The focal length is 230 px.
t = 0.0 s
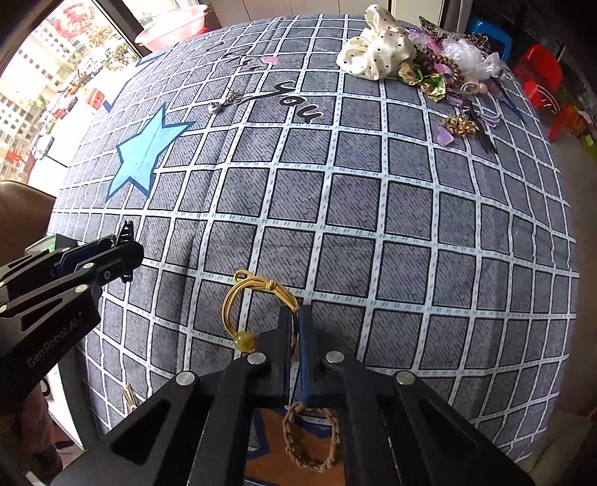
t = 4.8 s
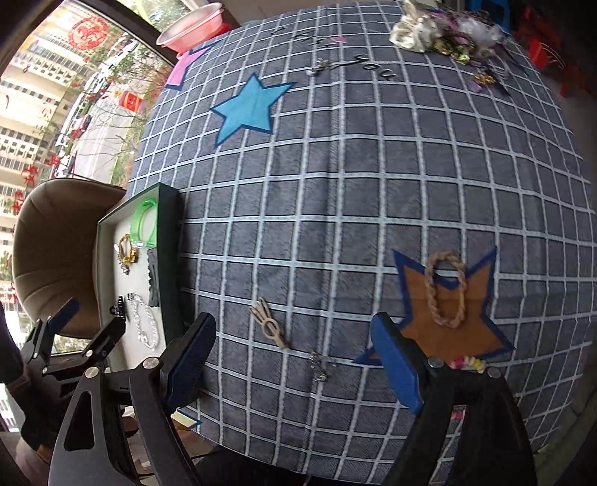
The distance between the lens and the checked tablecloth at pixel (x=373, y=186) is 19.7 centimeters.
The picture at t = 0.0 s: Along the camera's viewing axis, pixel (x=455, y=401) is 11.0 centimeters out.
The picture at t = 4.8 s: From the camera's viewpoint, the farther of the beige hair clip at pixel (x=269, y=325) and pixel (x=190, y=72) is pixel (x=190, y=72).
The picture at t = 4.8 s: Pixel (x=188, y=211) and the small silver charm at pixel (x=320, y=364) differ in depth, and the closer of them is the small silver charm at pixel (x=320, y=364).
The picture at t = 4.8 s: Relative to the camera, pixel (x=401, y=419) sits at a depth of 16.5 centimeters.
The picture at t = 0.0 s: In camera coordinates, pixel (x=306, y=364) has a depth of 7.6 centimeters.
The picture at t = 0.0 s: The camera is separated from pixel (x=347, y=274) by 14.2 centimeters.
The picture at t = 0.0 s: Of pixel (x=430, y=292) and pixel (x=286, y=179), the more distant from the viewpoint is pixel (x=286, y=179).
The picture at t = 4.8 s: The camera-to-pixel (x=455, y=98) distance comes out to 16.7 centimeters.
